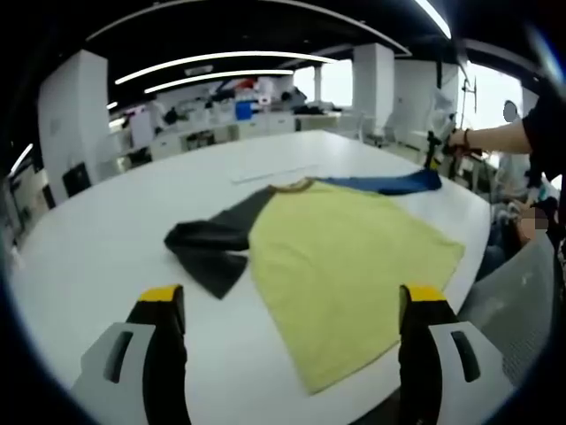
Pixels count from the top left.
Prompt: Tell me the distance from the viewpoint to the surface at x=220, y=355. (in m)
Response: Approx. 0.15 m

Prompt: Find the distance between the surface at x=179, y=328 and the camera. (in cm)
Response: Approx. 6 cm

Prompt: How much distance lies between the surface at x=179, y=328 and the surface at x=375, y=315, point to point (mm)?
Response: Approx. 213 mm

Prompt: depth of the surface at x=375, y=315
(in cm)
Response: Approx. 19 cm

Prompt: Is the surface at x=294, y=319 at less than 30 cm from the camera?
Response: Yep

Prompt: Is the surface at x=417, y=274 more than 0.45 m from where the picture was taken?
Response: Nope

